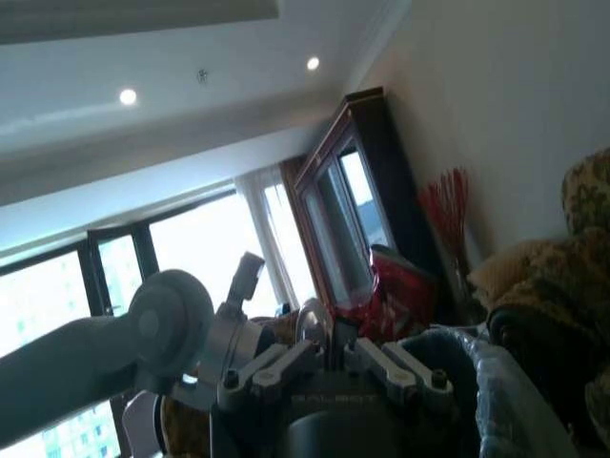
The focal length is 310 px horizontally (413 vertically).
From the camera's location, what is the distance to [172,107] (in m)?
2.649

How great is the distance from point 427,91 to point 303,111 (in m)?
1.370

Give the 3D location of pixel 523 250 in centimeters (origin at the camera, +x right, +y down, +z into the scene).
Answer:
(124.3, 7.2, 177.7)

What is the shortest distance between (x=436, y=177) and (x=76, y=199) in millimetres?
3127

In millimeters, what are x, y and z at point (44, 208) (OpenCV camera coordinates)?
(-2245, -161, 2623)

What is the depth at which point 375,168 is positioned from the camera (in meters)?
2.680

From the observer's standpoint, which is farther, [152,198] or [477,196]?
[152,198]

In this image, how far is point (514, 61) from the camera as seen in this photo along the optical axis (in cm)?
189.6

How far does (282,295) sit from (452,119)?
2471 millimetres

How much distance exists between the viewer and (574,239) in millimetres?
1322

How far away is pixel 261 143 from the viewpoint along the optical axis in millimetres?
3335

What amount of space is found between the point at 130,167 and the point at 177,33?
43.49 inches

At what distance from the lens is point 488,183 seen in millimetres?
2200

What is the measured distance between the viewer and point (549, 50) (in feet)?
5.667

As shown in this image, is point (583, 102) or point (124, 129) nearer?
point (583, 102)

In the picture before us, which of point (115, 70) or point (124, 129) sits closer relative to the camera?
point (115, 70)

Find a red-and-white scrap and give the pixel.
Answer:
(400, 286)

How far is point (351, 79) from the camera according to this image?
333.0 centimetres
